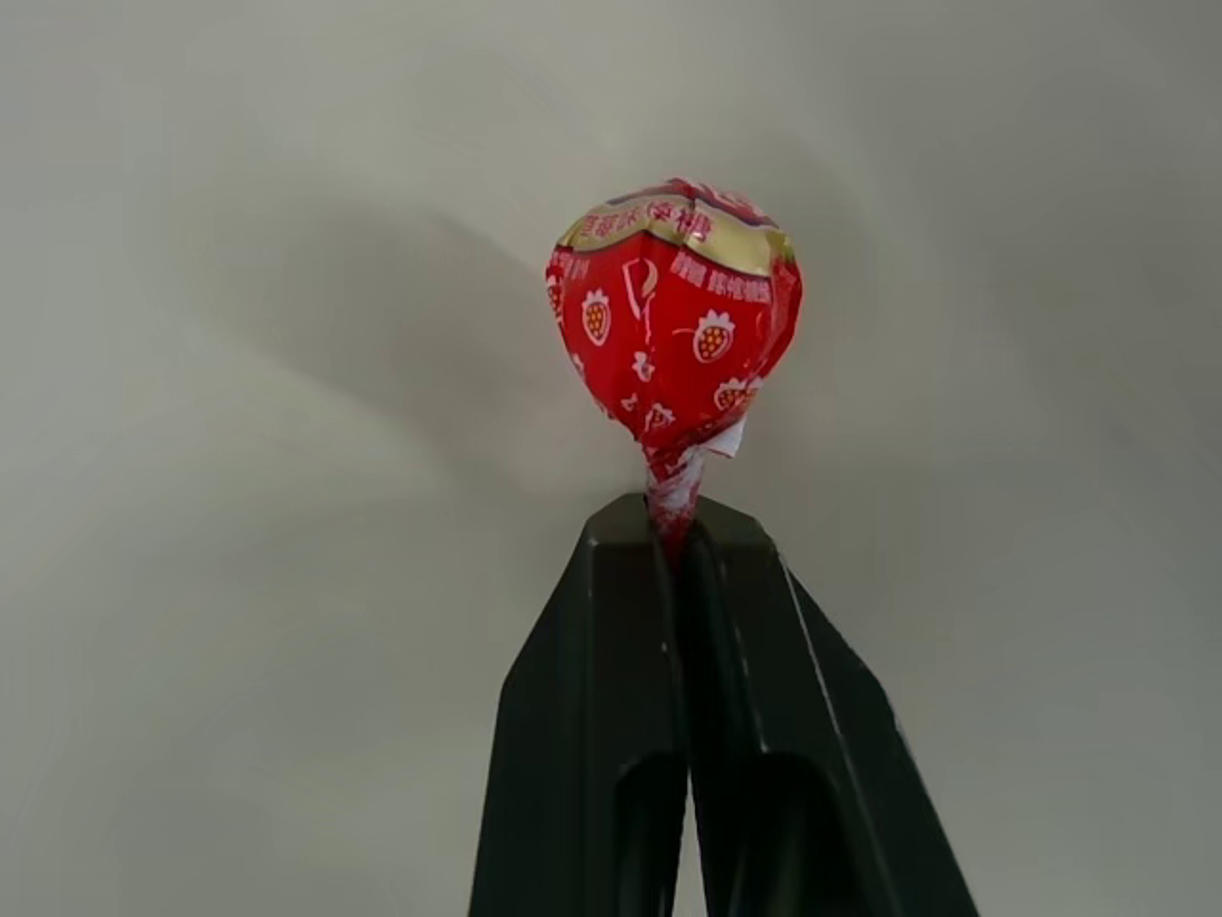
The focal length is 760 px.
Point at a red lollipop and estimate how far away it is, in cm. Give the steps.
Pixel: (673, 308)
Edge pixels: (590, 391), (800, 279)
Span in the image = √((800 - 590)² + (391 - 279)²) = 238 px
Actual span ≈ 2.6 cm
Distance = focal length × actual span / span in the image = 760 × 2.6 / 238 = 8.3 cm
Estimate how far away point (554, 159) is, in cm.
10.1
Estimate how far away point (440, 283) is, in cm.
10.2
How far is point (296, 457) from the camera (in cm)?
10.2
